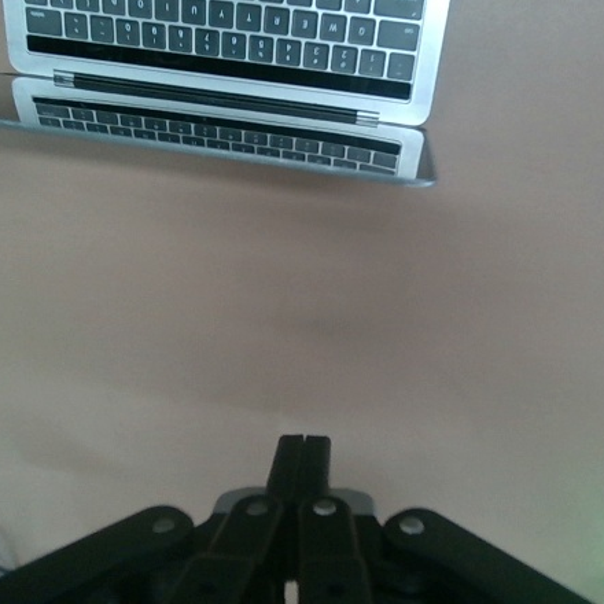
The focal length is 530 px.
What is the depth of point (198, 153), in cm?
37.7
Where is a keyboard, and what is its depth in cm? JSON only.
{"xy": [334, 14], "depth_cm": 34.0}
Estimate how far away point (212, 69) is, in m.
0.362
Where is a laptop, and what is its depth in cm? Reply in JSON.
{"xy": [291, 55], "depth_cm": 35.2}
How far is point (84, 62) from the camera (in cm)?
37.2
